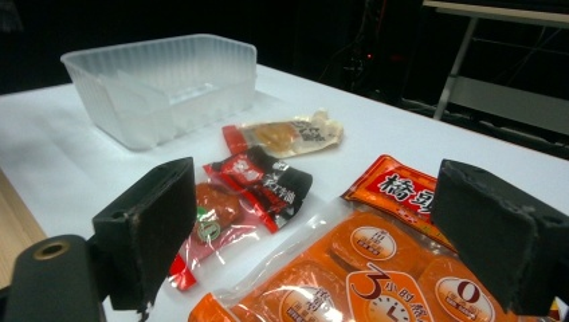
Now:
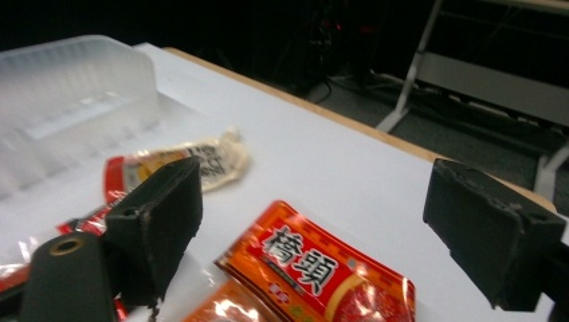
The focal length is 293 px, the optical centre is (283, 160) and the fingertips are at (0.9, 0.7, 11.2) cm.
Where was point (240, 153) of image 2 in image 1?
[336, 126]
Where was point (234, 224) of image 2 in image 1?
[343, 176]
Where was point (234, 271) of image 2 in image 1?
[363, 201]
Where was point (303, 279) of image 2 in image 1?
[422, 210]
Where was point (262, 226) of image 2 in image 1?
[374, 173]
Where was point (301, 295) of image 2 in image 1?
[424, 220]
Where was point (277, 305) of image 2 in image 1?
[409, 223]
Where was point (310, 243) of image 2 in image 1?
[421, 186]
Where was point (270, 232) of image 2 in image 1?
[383, 178]
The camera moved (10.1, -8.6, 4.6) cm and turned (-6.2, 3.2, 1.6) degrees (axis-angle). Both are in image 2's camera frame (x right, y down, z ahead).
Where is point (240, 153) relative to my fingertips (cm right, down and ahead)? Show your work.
Same point in image 1: (336, 126)
Lens distortion: small
Without the rotation = (336, 126) rotated by (6.2, -3.2, -1.6) degrees = (319, 92)
Parallax in x = 319 - 240 = 79 px
Pixels from centre = 319 - 283 = 36 px
Depth = (focal length × move right - pixels from centre × move ahead) / parallax = (293 × 10.1 - 36 × 4.6) / 79 = (2959.3 - 165.6) / 79 = 2793.7 / 79 = 35.4 cm
Right of the camera = (x - centre x) × depth / focal length = (240 - 283) × 35.4 / 293 = -5.2 cm
Down from the camera = (y - centre y) × depth / focal length = (153 - 160) × 35.4 / 293 = -0.8 cm
From the fingertips = (right, down, depth) - fingertips = (-5.2, -0.8, 35.4) - (0.9, 0.7, 11.2) = (-6.1, -1.5, 24.2) cm
Between the fingers? no
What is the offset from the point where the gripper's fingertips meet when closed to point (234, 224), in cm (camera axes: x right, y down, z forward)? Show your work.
Same point in image 1: (343, 176)
Lens distortion: small
Without the rotation = (343, 176) rotated by (6.2, -3.2, -1.6) degrees = (326, 143)
Parallax in x = 326 - 234 = 92 px
Pixels from centre = 326 - 283 = 43 px
Depth = (focal length × move right - pixels from centre × move ahead) / parallax = (293 × 10.1 - 43 × 4.6) / 92 = (2959.3 - 197.8) / 92 = 2761.5 / 92 = 30.0 cm
Right of the camera = (x - centre x) × depth / focal length = (234 - 283) × 30.0 / 293 = -5.0 cm
Down from the camera = (y - centre y) × depth / focal length = (224 - 160) × 30.0 / 293 = 6.6 cm
From the fingertips = (right, down, depth) - fingertips = (-5.0, 6.6, 30.0) - (0.9, 0.7, 11.2) = (-5.9, 5.9, 18.8) cm
Between the fingers? no
